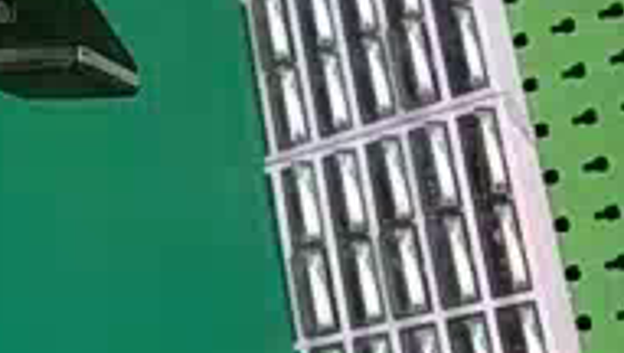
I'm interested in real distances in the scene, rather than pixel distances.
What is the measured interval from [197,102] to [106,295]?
19.8 centimetres

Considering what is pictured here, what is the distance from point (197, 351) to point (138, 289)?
6.7 centimetres

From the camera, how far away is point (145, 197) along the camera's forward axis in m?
0.515

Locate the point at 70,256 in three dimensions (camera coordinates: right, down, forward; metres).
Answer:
(-0.140, 0.049, 0.444)

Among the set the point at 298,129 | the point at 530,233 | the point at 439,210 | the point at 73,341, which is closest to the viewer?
the point at 73,341

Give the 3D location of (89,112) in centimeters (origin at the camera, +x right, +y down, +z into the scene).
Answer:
(-13.9, -3.9, 49.1)

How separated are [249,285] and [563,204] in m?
0.317

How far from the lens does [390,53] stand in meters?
0.622

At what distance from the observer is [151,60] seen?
567 mm

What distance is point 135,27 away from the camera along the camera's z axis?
1.831ft

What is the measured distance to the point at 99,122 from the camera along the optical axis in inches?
19.57

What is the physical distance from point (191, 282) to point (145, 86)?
0.480 ft

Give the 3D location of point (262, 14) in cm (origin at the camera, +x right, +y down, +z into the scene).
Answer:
(-4.2, -14.9, 69.3)

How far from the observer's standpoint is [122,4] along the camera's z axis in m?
0.553

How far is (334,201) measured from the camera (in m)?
0.621

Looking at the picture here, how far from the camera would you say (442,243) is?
22.49 inches

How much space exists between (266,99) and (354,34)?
0.101m

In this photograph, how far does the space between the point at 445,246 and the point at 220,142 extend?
20.7cm

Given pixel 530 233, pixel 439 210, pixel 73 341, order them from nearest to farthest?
1. pixel 73 341
2. pixel 530 233
3. pixel 439 210

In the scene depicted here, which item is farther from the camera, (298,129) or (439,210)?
(298,129)

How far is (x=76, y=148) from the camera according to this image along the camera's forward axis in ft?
1.554

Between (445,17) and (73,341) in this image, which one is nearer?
(73,341)

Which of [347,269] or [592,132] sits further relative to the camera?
[592,132]
